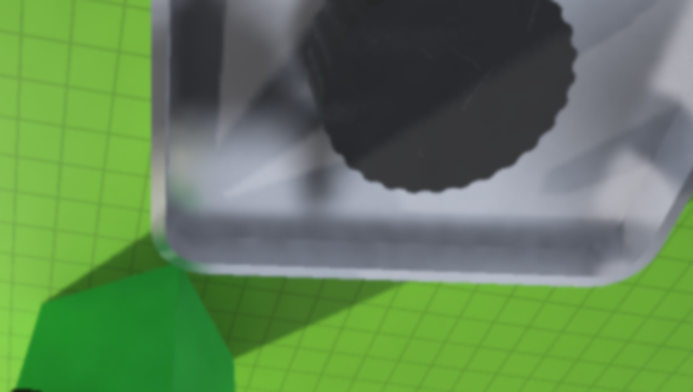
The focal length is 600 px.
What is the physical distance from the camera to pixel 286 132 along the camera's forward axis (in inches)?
5.01

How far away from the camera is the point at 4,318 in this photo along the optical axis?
0.483 feet

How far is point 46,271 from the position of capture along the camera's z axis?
0.14 metres

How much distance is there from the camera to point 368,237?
14.9 centimetres

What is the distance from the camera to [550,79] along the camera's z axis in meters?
0.11

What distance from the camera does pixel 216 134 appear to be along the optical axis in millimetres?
124

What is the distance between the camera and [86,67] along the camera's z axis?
112 millimetres

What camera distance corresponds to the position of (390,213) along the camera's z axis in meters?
0.15
